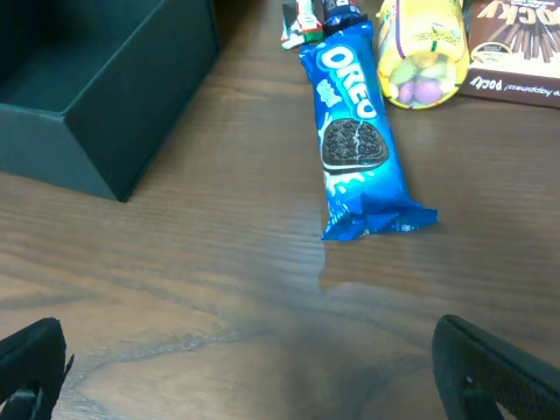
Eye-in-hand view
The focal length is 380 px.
[INFO] forward gap from the fingertips along the tool axis to the blue Oreo pack near (x=375, y=208): 107 millimeters
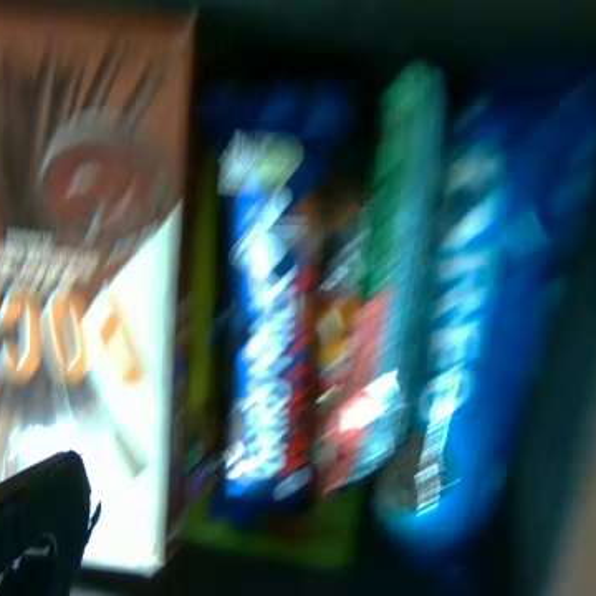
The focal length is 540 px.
[INFO] forward gap from the fingertips along the tool axis to the Pocky box near (x=43, y=91): 66 millimeters
